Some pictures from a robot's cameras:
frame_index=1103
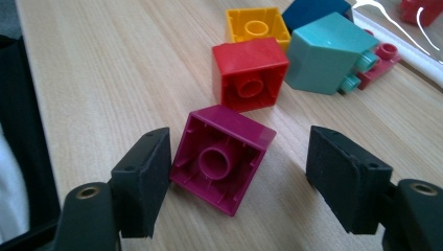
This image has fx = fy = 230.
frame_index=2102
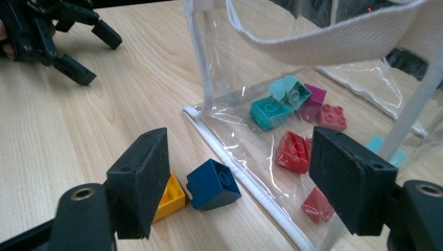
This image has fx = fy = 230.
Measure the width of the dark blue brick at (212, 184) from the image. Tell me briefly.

4.2 cm

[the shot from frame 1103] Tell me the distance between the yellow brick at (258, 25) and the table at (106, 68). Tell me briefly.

Approximately 9.5 cm.

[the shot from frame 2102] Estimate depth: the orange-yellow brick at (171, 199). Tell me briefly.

Roughly 18.2 cm from the viewpoint.

